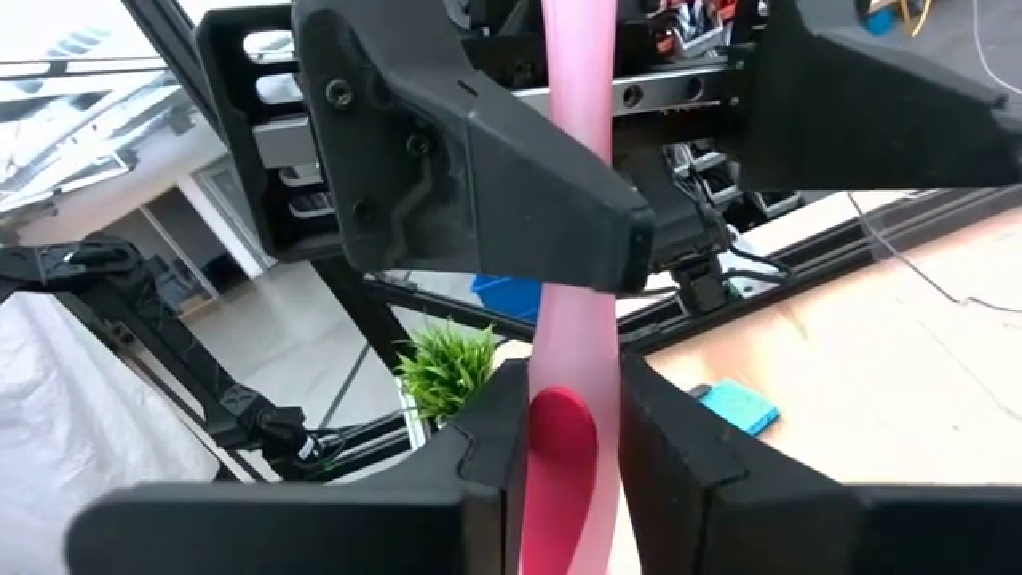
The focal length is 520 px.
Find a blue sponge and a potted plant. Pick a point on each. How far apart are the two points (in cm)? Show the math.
Blue sponge: at (732, 400), depth ≈ 47.5 cm
Potted plant: at (449, 366), depth ≈ 55.2 cm
Difference in the image plane ≈ 27.1 cm
Depth difference = 55.2 − 47.5 = 7.7 cm
Distance = √(difference in the image plane² + depth difference²) = √(27.1² + 7.7²) = 28.2 cm
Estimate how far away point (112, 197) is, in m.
4.546
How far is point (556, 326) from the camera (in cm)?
9.7
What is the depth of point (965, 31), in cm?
295.9
